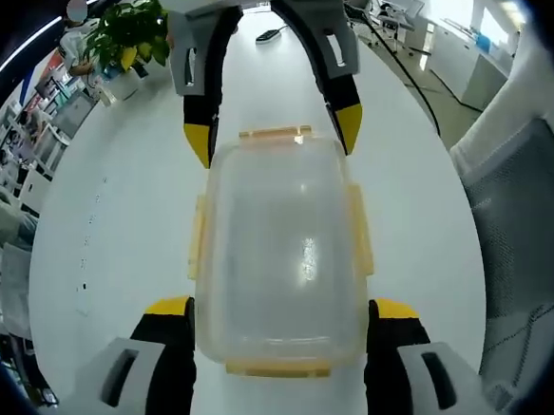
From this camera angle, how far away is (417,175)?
0.20 m

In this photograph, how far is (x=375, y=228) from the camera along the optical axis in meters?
0.19

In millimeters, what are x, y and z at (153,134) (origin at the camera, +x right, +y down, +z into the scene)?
(-240, -141, 317)

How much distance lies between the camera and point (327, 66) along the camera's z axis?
97 millimetres

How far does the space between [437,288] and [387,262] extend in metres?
0.07

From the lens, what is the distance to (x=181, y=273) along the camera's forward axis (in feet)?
0.64

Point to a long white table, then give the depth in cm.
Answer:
(115, 238), 23.0 cm

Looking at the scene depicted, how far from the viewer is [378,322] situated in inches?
2.93

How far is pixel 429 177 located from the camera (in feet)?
0.66

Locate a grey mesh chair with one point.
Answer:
(524, 219)

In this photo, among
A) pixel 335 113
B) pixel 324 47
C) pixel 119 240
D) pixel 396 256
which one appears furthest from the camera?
pixel 119 240

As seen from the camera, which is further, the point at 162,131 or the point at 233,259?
the point at 162,131

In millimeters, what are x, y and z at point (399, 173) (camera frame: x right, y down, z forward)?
(148, -42, 208)

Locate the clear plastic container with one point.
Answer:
[277,248]

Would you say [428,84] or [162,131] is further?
[428,84]

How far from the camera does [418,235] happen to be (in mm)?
174

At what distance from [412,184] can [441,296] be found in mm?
135

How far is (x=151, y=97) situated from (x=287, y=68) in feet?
1.21

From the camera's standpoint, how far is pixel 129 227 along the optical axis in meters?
0.23

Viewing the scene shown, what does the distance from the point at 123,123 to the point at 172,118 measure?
0.22m

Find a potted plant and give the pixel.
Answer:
(124, 39)
